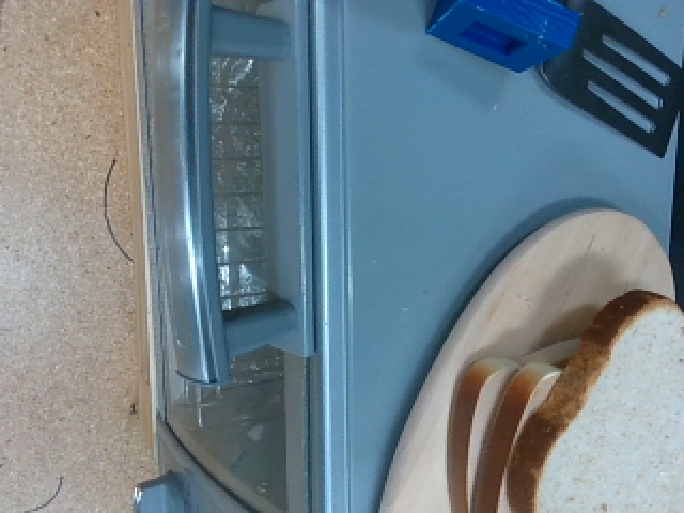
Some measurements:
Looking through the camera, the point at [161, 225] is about 21.9 cm away.
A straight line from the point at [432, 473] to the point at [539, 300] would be 8.1 cm long.
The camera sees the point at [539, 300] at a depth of 26.6 cm.
